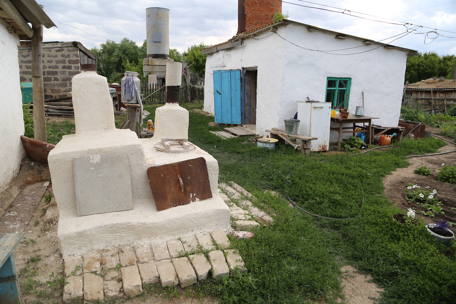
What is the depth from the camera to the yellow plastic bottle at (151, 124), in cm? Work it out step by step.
Edges: (148, 117), (151, 131)
Actual size parallel to the image plane ~ 30.1 cm
Apparent size = sqrt((151 - 148)**2 + (131 - 117)**2) = 14 px
Focal length ~ 270 px
Distance from the camera = focal length * actual size / apparent size = 270 * 30.1 / 14 = 580.5 cm
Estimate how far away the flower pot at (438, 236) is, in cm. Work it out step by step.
Edges: (426, 225), (450, 241)
Actual size parallel to the image plane ~ 34.2 cm
Apparent size = sqrt((450 - 426)**2 + (241 - 225)**2) = 29 px
Distance from the camera = focal length * actual size / apparent size = 270 * 34.2 / 29 = 318.4 cm
